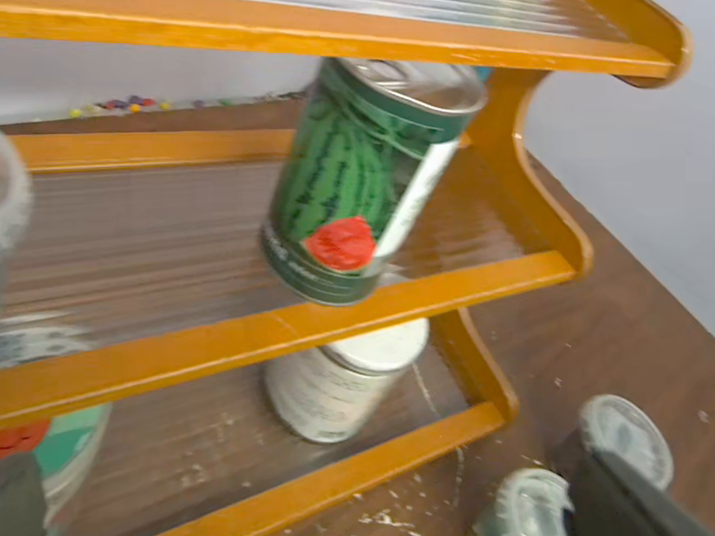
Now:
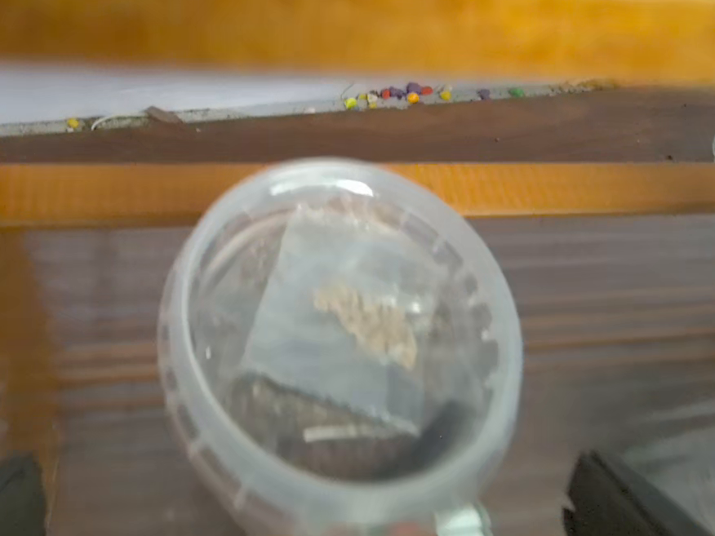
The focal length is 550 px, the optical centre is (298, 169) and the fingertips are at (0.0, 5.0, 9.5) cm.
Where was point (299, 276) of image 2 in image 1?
out of view
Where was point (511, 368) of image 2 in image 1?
[12, 199]
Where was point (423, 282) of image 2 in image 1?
out of view
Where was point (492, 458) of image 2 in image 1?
out of view
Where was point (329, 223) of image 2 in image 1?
out of view
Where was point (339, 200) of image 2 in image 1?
out of view
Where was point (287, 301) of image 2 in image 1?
out of view
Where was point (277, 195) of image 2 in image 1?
out of view
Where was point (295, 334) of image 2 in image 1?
out of view
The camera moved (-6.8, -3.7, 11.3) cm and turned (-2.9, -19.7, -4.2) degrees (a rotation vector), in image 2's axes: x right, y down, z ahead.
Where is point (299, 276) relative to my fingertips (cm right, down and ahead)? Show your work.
Match in image 1: out of view, so can't triangulate
Depth by eye ~ 11.0 cm
Right of the camera = (x - centre x) * depth / focal length = (299 - 298) * 11.0 / 550 = 0.0 cm
Down from the camera = (y - centre y) * depth / focal length = (276 - 169) * 11.0 / 550 = 2.1 cm
Offset = (right, down, depth) - fingertips = (0.0, 2.1, 11.0) - (0.0, 5.0, 9.5) = (0.0, -2.9, 1.5) cm
Would the fingertips close on that exact spot? no
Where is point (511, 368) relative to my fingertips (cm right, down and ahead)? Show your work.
Match in image 1: (12, 199)
Lens distortion: small
Corrected for the turn = (12, 199) rotated by (2.9, 19.7, 4.2) degrees = (223, 157)
Shift in x = 223 - 511 = -288 px
Pixels from centre = 223 - 298 = -75 px
Depth = (focal length * move right - pixels from centre * move ahead) / shift = (550 * (-6.8) - (-75) * 11.3) / (-288) = (-3740 - (-847.5)) / (-288) = -2892.5 / (-288) = 10.0 cm
Right of the camera ~ 3.9 cm
Down from the camera ~ 3.4 cm
Offset = (right, down, depth) - fingertips = (3.9, 3.4, 10.0) - (0.0, 5.0, 9.5) = (3.9, -1.6, 0.5) cm
Would the fingertips close on that exact spot? maybe
